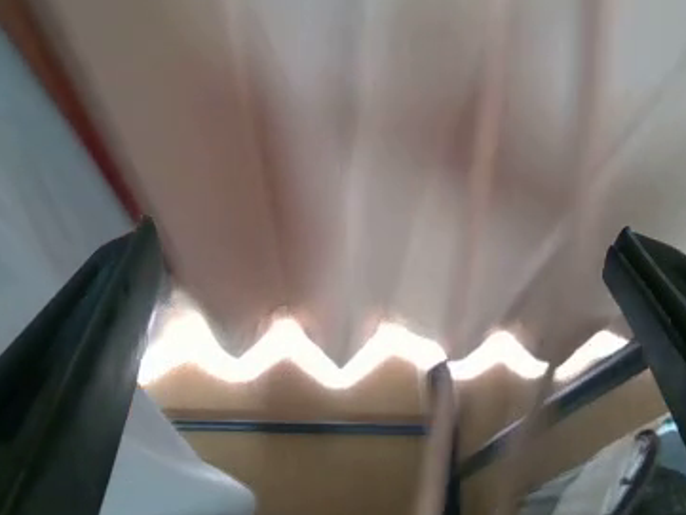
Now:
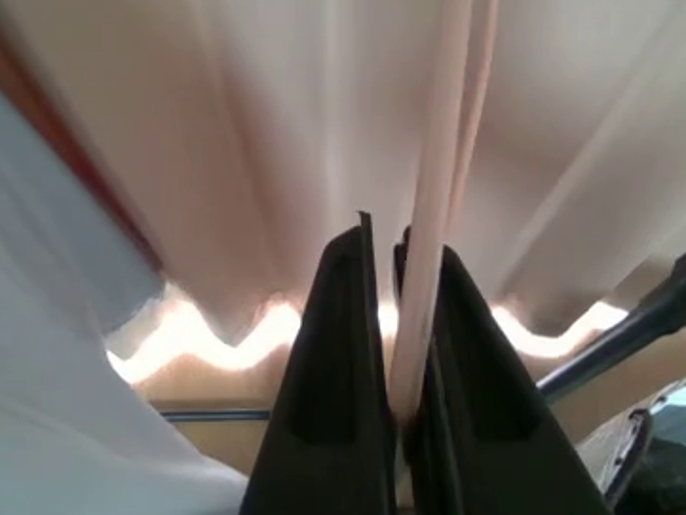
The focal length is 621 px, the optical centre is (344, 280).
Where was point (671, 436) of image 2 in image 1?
[672, 463]
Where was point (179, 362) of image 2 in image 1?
[181, 370]
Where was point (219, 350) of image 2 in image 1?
[222, 361]
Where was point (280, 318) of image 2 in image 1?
[285, 332]
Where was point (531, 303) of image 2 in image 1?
[536, 329]
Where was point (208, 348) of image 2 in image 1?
[210, 358]
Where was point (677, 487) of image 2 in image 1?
out of view
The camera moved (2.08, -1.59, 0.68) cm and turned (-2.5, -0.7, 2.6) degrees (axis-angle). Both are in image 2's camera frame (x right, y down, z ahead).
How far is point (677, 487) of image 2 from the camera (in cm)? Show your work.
Same point in image 1: out of view, so can't triangulate
Depth by eye ≈ 80.0 cm
